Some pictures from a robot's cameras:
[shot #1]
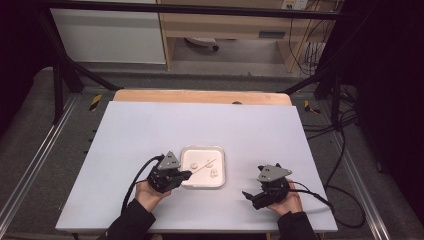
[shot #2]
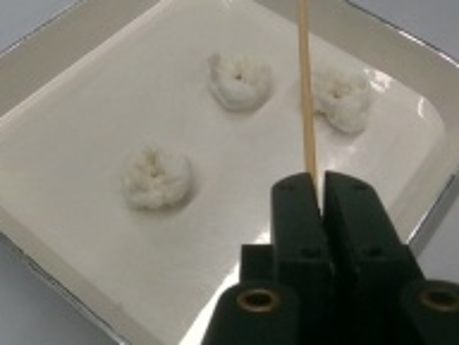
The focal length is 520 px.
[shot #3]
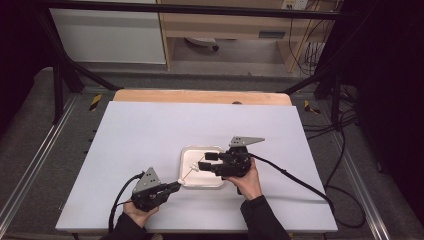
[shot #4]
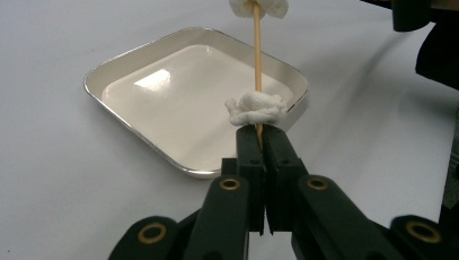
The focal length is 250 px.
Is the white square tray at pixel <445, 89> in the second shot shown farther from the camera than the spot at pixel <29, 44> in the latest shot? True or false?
False
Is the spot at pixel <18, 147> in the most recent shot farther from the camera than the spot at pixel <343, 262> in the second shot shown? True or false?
True
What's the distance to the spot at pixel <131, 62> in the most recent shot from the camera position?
0.229 metres
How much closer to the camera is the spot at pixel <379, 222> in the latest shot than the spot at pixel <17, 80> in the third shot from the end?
0.041 metres
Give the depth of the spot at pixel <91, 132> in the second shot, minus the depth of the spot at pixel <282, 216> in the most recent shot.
0.115 metres
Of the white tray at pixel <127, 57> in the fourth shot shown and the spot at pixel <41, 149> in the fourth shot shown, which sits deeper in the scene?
The white tray at pixel <127, 57> in the fourth shot shown
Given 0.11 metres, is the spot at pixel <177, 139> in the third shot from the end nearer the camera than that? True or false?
False
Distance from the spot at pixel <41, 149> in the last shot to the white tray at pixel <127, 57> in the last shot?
0.104 metres
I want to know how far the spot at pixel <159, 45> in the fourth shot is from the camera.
0.247 metres
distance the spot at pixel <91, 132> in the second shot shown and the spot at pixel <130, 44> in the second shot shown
0.046 metres
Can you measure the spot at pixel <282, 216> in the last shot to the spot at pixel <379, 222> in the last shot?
0.116 metres
